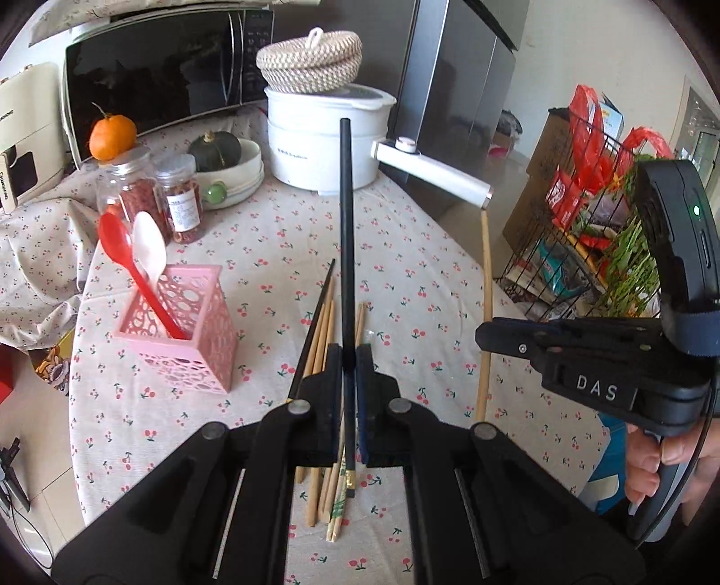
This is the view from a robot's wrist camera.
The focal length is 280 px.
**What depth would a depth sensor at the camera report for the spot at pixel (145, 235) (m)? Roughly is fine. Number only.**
0.17

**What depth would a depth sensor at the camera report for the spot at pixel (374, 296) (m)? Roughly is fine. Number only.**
0.34

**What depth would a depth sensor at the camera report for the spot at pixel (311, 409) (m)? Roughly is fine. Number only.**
0.08

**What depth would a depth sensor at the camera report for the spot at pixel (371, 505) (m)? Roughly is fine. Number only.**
0.17

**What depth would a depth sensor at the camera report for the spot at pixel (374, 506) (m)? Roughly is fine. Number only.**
0.17

